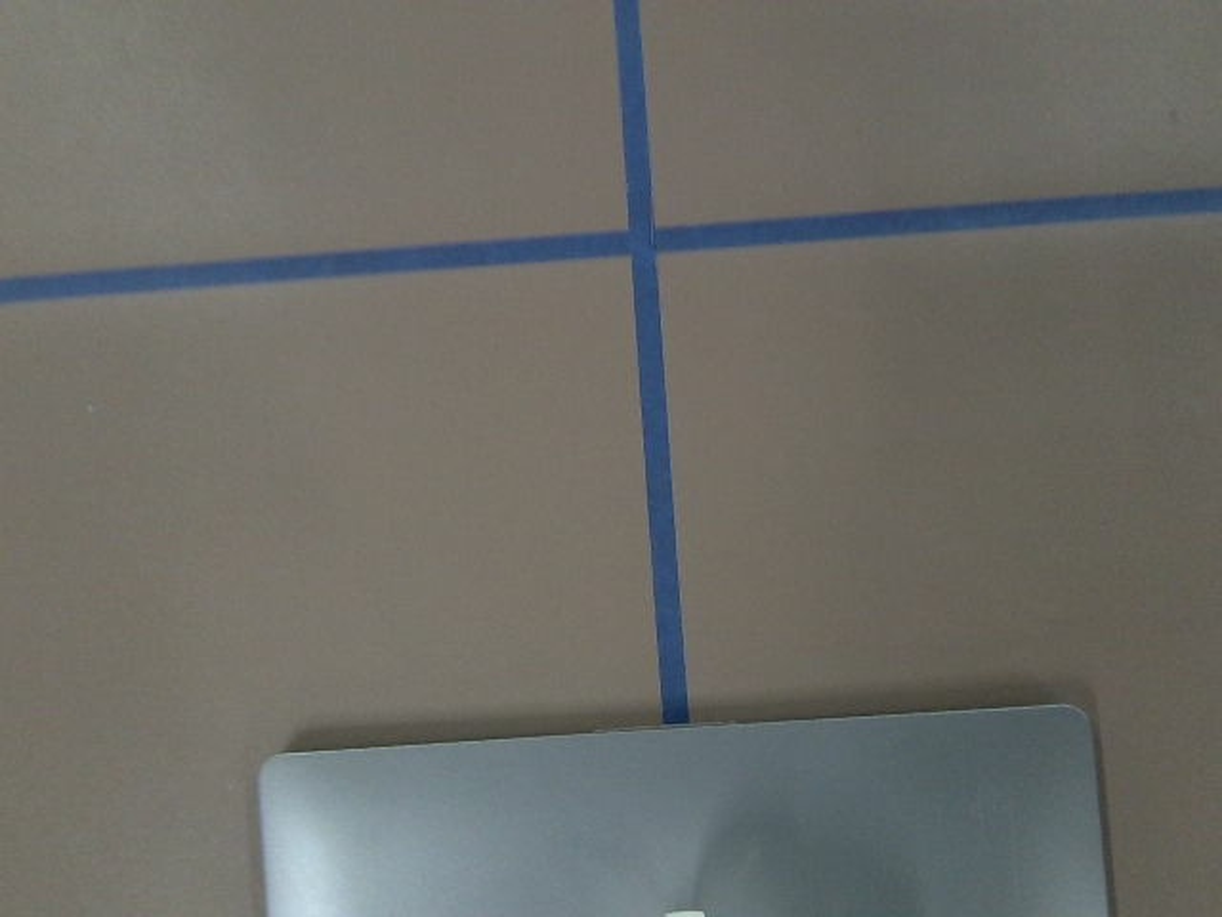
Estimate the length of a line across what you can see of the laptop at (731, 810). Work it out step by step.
Physical size ≈ 33.5 cm
Edge pixels: (262, 810), (1098, 810)
Size in pixels = 1098 - 262 = 836 px
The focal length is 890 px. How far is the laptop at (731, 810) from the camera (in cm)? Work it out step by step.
Depth = focal length * physical size / size in pixels = 890 * 33.5 / 836 = 35.7 cm
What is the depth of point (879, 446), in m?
0.362
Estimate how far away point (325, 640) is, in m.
0.374
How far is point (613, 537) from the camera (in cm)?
36.8
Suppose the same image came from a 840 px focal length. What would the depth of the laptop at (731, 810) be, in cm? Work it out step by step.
Depth = focal length * physical size / size in pixels = 840 * 33.5 / 836 = 33.7 cm
